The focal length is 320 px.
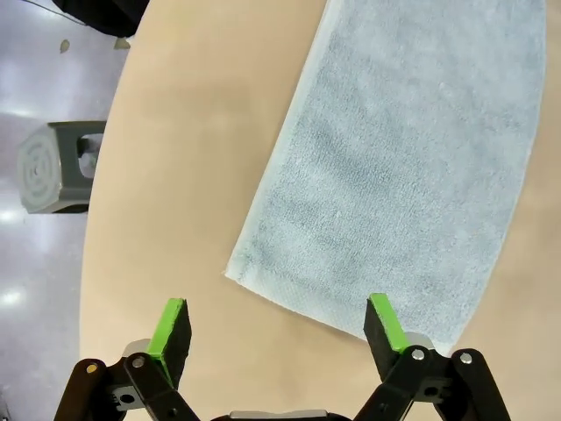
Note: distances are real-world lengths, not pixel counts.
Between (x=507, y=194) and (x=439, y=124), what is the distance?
69 mm

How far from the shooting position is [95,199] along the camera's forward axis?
0.773ft

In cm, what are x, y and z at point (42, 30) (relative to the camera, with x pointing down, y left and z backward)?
(-104.5, 132.9, -119.9)

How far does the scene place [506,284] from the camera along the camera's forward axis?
0.182 meters

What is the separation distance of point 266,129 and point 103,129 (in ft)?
3.269

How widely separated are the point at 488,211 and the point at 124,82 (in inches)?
11.28

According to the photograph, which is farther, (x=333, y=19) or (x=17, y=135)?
(x=17, y=135)

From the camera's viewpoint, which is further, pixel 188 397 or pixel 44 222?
pixel 44 222

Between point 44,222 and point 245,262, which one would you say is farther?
point 44,222

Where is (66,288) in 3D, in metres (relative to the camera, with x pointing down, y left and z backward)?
(0.365, 1.066, -1.318)

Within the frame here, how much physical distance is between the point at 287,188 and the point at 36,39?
1975 millimetres

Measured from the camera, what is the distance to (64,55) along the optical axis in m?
1.184

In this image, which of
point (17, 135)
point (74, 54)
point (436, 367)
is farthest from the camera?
point (17, 135)

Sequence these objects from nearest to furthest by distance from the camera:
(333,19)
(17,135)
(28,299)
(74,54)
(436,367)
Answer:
(436,367) < (333,19) < (74,54) < (17,135) < (28,299)

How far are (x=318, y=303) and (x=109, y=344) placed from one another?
199 mm

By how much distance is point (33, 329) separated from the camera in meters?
1.427

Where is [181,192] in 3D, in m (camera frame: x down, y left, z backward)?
(-0.017, 0.069, -0.218)

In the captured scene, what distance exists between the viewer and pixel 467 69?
0.172 m

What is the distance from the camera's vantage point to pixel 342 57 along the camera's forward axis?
0.187m

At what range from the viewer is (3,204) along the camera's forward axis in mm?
1358

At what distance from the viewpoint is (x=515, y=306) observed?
0.597ft

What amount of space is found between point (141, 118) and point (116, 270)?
12.4cm

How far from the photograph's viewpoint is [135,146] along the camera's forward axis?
22.2 centimetres
